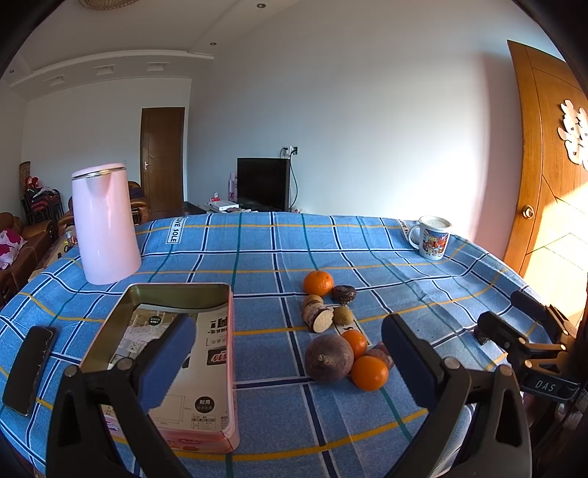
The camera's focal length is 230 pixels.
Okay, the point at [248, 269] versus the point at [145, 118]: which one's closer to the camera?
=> Closer: the point at [248, 269]
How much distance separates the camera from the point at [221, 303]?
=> 11.4 inches from the camera.
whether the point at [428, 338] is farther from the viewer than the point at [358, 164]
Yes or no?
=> no
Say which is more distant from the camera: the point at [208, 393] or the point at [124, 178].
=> The point at [124, 178] is deeper.
